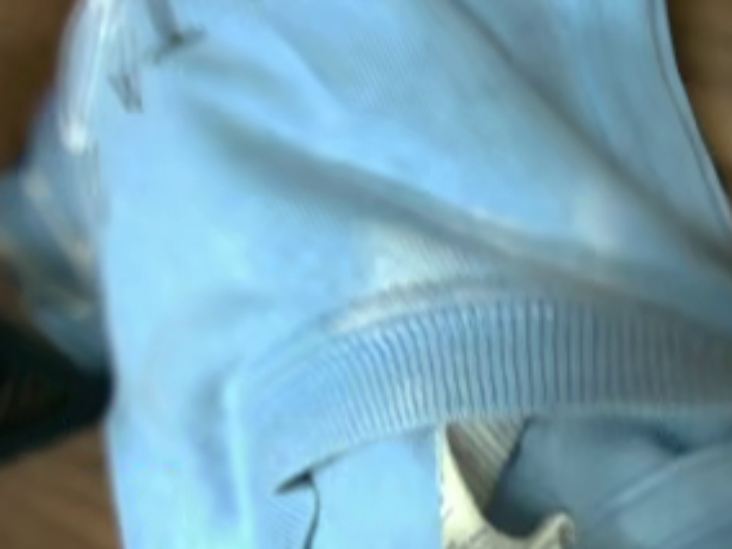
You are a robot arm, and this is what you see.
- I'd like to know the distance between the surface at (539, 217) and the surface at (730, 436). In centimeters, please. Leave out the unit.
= 5.4
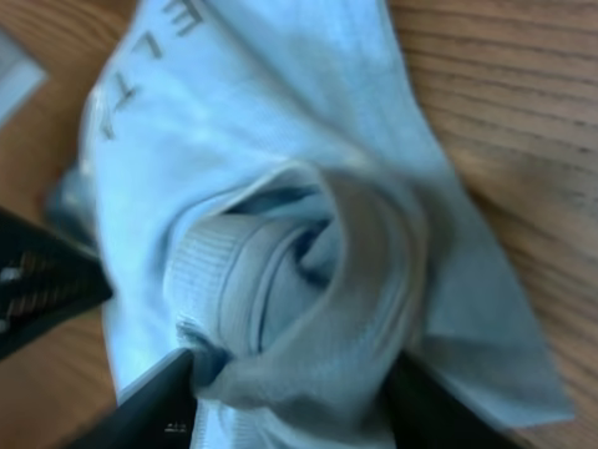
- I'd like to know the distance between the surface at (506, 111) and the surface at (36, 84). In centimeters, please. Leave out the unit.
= 17.6
